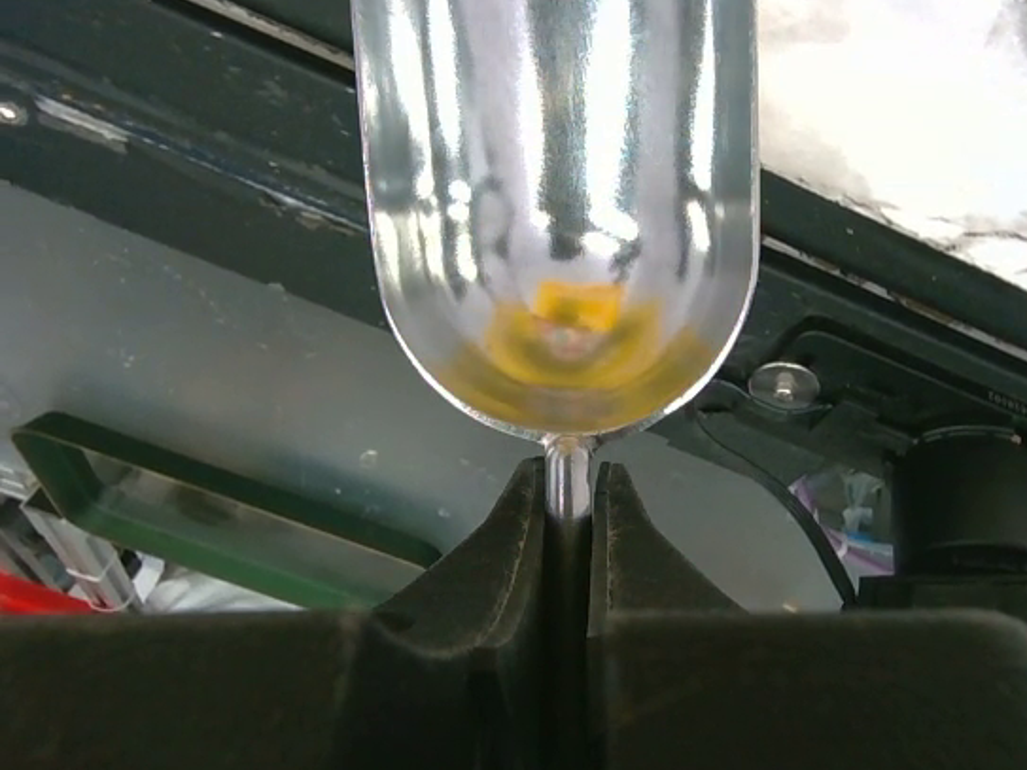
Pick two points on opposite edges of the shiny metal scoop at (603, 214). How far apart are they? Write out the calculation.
Actual size ≈ 5.8 cm
Opposite edges: (372, 219), (756, 212)
Size in pixels = sqrt((756 - 372)^2 + (219 - 212)^2) = 384 px
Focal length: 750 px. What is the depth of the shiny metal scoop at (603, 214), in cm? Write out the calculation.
Distance from the camera = focal length * actual size / size in pixels = 750 * 5.8 / 384 = 11.3 cm
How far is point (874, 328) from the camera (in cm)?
29.0
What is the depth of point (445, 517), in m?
0.499
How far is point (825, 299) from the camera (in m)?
0.285
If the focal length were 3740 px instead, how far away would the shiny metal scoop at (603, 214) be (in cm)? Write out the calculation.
Distance from the camera = focal length * actual size / size in pixels = 3740 * 5.8 / 384 = 56.5 cm
